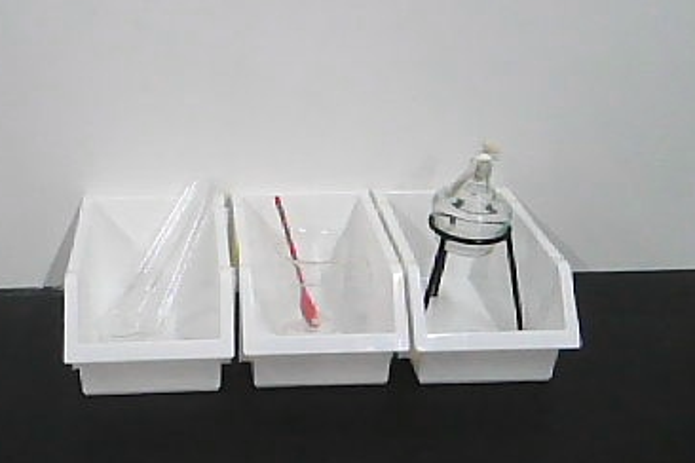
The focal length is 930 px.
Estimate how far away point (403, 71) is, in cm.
99.0
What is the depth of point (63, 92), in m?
0.97
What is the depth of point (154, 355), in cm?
85.2
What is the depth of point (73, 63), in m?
0.96
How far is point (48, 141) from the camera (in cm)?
99.7
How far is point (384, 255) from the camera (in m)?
0.92
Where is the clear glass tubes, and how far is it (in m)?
(143, 302), 0.997 m
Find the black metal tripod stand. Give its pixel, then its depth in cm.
(441, 241), 103.6 cm
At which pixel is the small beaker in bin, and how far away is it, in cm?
(318, 281), 101.3 cm
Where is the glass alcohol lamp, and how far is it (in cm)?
(473, 196), 90.4 cm
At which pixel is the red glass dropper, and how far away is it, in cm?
(308, 306), 98.5 cm
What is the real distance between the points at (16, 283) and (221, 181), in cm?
26.2
